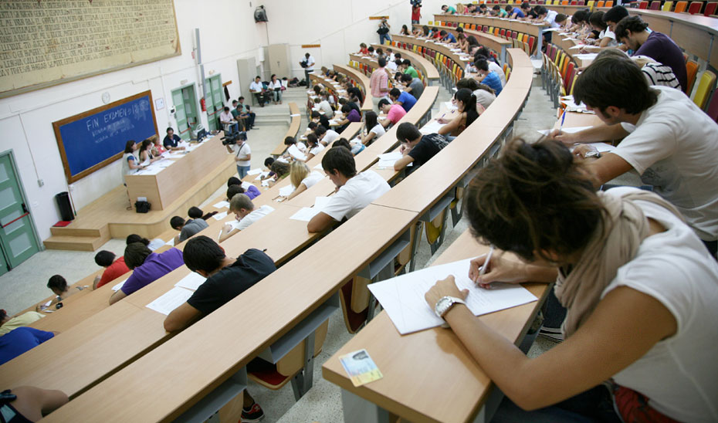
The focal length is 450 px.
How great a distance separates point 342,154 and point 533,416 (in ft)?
7.23

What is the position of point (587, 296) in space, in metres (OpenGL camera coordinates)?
(0.56, -0.21, -1.10)

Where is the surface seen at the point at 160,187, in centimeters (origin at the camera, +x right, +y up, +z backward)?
(-392, 46, -887)

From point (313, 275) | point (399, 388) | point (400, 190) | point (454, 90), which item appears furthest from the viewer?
point (454, 90)

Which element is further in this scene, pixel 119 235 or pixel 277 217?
pixel 119 235

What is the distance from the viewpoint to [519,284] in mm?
1598

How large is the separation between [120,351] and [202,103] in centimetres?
1307

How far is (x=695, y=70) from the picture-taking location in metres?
3.76

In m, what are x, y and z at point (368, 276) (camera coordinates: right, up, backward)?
(0.05, -0.34, -2.32)

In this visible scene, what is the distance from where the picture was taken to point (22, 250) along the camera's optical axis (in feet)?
25.6

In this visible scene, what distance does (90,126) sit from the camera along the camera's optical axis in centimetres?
937

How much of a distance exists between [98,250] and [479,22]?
1257cm

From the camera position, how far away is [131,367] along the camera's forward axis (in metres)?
1.68

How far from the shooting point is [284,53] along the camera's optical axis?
19.3 metres

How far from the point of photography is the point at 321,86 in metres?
15.4

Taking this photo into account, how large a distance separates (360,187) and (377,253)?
3.04ft

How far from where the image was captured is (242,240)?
3.04m

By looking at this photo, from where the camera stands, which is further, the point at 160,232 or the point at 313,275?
the point at 160,232

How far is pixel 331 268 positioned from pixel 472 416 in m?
1.09

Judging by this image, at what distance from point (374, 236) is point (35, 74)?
8393mm

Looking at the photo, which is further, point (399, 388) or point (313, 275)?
point (313, 275)

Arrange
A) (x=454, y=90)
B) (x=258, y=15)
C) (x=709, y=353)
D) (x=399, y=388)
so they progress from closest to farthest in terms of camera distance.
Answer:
(x=709, y=353) → (x=399, y=388) → (x=454, y=90) → (x=258, y=15)

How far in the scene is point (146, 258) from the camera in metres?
4.27
